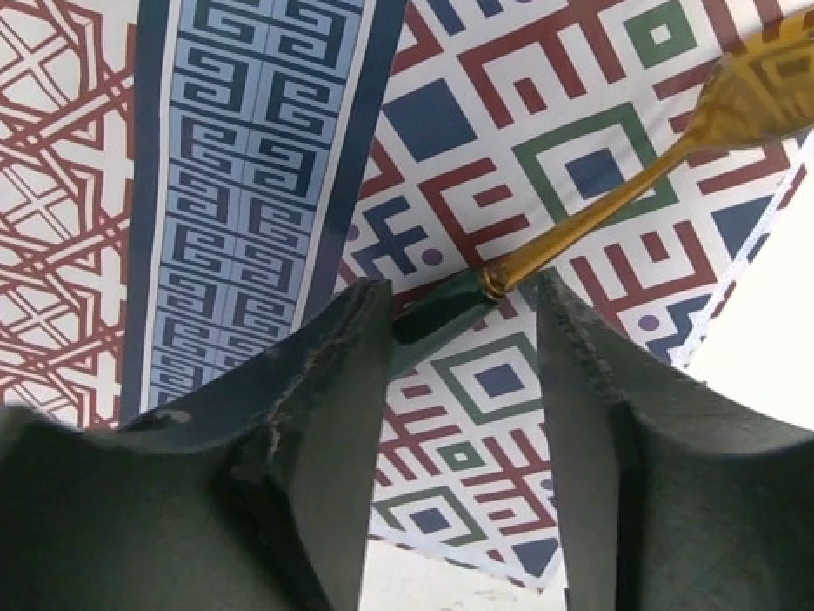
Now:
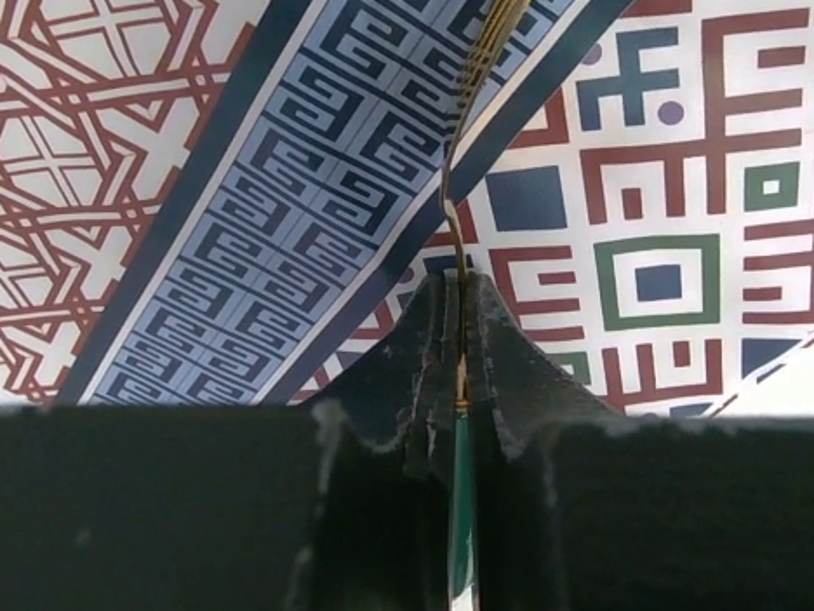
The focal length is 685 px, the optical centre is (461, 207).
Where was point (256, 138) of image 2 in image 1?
[176, 129]
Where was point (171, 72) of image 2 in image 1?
[92, 91]
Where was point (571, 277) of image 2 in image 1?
[505, 191]
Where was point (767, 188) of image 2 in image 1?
[657, 37]
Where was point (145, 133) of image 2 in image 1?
[93, 154]
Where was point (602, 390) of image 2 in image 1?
[588, 307]
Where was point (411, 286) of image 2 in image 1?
[360, 243]
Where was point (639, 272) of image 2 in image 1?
[570, 167]
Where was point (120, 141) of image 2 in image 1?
[79, 167]
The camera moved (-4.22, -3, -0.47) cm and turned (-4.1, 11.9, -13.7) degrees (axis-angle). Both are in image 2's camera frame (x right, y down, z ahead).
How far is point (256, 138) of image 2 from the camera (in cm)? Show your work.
In image 1: (176, 129)
Lens distortion: small
Corrected for the turn = (176, 129) rotated by (4.1, -11.9, 13.7) degrees = (24, -26)
Shift in x = 24 - 256 = -232 px
Pixels from centre = 24 - 461 = -437 px
Depth = (focal length * move right - pixels from centre * move ahead) / shift = (685 * (-4.22) - (-437) * (-0.47)) / (-232) = (-2890.7 - 205.39) / (-232) = -3096.09 / (-232) = 13.3 cm
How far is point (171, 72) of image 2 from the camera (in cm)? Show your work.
In image 1: (92, 91)
Lens distortion: small
Corrected for the turn = (92, 91) rotated by (4.1, -11.9, 13.7) degrees = (-74, -99)
Shift in x = -74 - 171 = -245 px
Pixels from centre = -74 - 461 = -535 px
Depth = (focal length * move right - pixels from centre * move ahead) / shift = (685 * (-4.22) - (-535) * (-0.47)) / (-245) = (-2890.7 - 251.45) / (-245) = -3142.15 / (-245) = 12.8 cm
